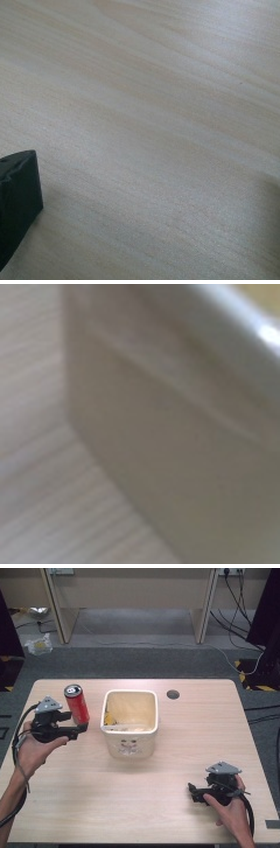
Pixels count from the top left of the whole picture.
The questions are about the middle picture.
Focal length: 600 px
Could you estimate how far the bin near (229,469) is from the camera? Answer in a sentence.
The estimated depth of the bin near (229,469) from the camera is 0.197m.
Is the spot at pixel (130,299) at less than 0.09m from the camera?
No
